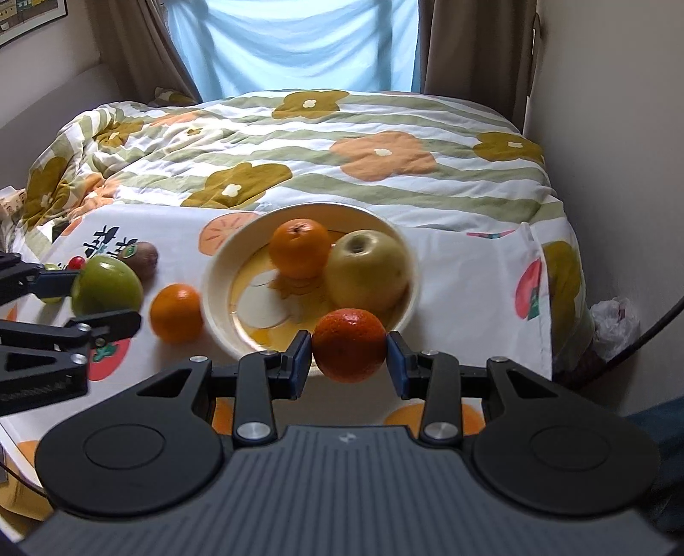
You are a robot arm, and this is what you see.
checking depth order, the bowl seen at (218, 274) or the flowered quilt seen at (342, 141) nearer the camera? bowl
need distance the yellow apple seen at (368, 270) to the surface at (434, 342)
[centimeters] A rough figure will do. 9
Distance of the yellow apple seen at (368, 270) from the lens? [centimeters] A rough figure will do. 25
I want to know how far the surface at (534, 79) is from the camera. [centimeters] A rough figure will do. 98
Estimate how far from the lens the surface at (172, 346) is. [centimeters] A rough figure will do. 27
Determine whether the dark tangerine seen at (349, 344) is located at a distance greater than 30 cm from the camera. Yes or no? No
